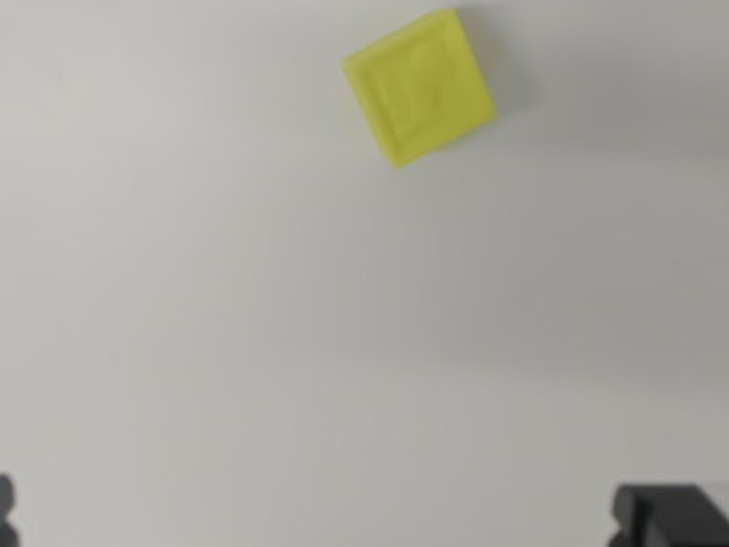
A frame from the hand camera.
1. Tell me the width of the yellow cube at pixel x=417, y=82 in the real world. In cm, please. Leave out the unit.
5.4
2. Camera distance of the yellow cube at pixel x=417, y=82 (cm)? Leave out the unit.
35.3
